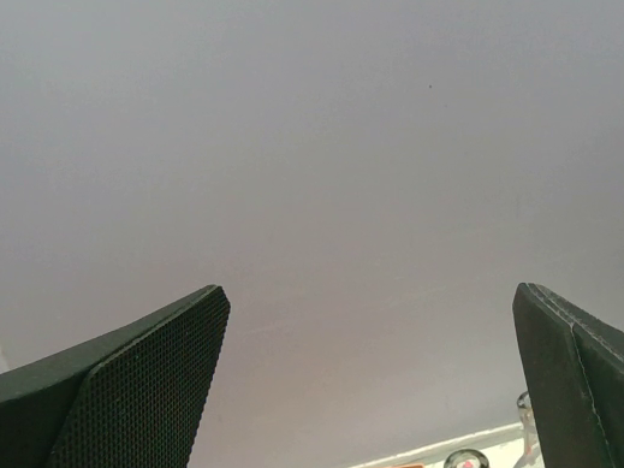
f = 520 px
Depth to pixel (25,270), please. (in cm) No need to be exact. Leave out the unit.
66
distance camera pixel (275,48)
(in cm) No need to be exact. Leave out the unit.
59
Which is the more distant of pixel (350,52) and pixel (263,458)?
pixel (263,458)
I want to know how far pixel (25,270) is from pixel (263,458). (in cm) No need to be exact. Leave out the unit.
38
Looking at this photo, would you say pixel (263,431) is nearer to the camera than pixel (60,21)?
no
